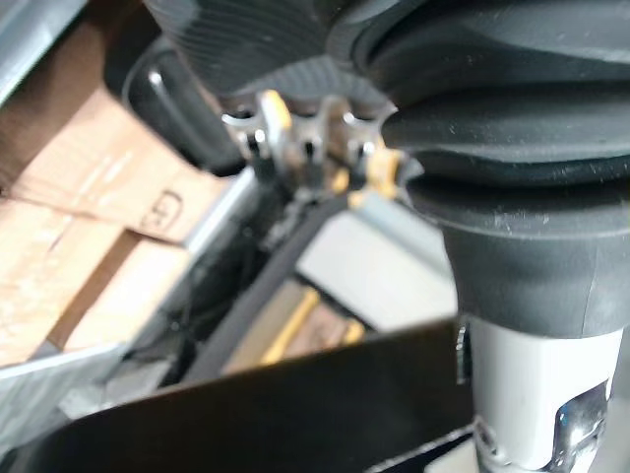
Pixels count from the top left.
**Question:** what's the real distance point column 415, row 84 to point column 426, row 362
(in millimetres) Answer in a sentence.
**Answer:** The real-world distance between point column 415, row 84 and point column 426, row 362 is approximately 129 millimetres.

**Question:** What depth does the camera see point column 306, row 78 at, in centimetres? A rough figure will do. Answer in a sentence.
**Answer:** Looking through the camera, point column 306, row 78 is about 9 centimetres away.

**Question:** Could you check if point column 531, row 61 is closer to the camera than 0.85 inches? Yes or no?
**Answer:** No.

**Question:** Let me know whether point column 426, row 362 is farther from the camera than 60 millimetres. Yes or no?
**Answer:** Yes.

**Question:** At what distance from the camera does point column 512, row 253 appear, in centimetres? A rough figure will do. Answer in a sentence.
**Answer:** From the lens, point column 512, row 253 is about 6 centimetres away.

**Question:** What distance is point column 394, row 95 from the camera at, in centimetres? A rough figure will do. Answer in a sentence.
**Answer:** The camera sees point column 394, row 95 at a depth of 7 centimetres.

